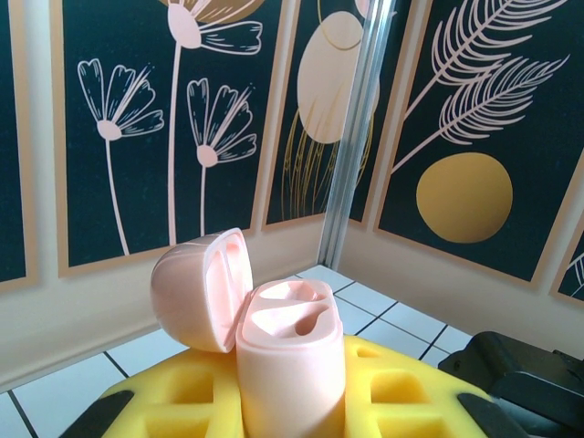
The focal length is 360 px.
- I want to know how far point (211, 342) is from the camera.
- 6.8 cm
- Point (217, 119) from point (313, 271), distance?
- 40.0 cm
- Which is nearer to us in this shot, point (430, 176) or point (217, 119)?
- point (217, 119)
